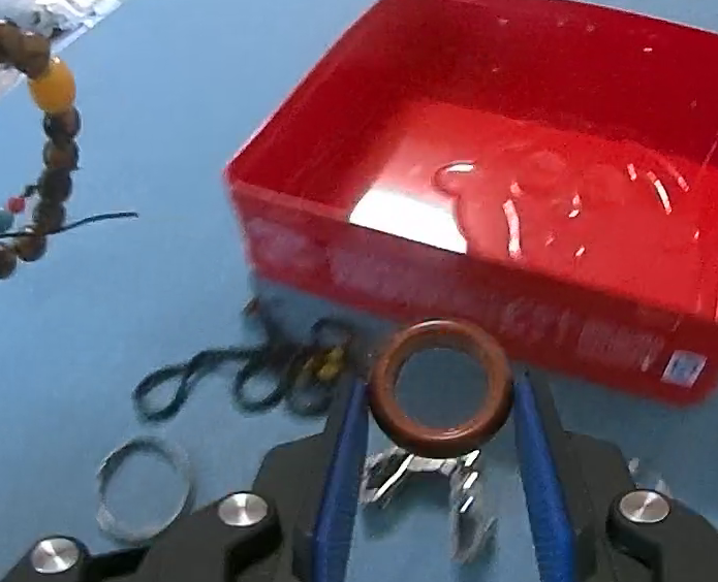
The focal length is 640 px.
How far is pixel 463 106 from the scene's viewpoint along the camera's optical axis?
1.326ft

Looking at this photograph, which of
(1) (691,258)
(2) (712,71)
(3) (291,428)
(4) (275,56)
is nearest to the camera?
(3) (291,428)

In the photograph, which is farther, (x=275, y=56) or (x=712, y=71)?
(x=275, y=56)

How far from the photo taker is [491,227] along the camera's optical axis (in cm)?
33.8

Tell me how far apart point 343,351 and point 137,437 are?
0.353 ft

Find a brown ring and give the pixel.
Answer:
[438,388]

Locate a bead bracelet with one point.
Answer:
(0, 164)

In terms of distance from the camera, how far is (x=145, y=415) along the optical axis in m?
0.289

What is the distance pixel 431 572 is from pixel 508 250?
0.560 ft

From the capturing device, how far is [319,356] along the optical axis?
0.965 feet

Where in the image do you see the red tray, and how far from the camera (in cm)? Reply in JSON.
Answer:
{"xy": [492, 284], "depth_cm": 25.1}

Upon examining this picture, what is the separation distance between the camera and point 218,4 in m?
0.543

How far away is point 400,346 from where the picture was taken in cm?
12.6

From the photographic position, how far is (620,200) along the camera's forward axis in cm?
33.9

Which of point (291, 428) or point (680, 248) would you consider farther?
point (680, 248)

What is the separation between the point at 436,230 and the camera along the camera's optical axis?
34.1cm

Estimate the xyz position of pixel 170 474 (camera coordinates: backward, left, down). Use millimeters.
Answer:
(-270, 86, 83)

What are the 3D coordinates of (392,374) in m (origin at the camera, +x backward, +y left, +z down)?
(-0.124, -0.006, 0.016)

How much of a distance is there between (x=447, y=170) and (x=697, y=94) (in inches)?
7.01

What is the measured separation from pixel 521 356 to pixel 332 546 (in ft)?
0.701
